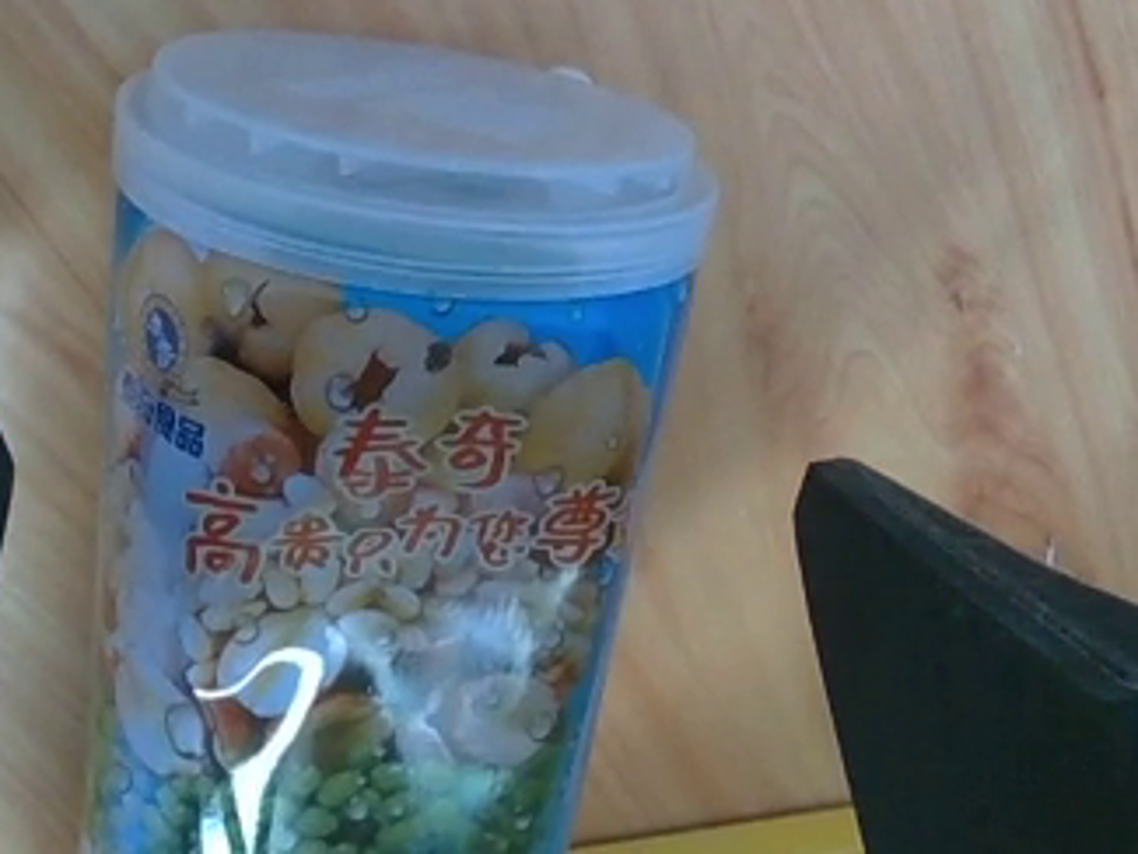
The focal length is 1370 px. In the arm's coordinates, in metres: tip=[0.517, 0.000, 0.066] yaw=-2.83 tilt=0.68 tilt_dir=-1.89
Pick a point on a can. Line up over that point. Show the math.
Can: pixel (407, 260)
Spot straight below the gripper: (396, 476)
Offset right in the image ≈ -0.006 m
Offset up in the image ≈ 0.029 m
Image right, in the arm's axes = (cos(yaw), sin(yaw)) = (cos(-2.83), sin(-2.83)) = (-0.952, -0.307)
Image up, in the arm's axes = (-sin(yaw), cos(yaw)) = (0.307, -0.952)
Move = offset right · image right + offset up · image up = -0.006 · (-0.952, -0.307) + 0.029 · (0.307, -0.952) = (0.015, -0.026) m
Goal = tip + move = (0.517, 0.000) + (0.015, -0.026) = (0.532, -0.026) m
Distance to move = √(0.015² + (-0.026)²) = 0.030 m
Lined up already (within 0.02 m)? 0.030 ≥ 0.02, so no
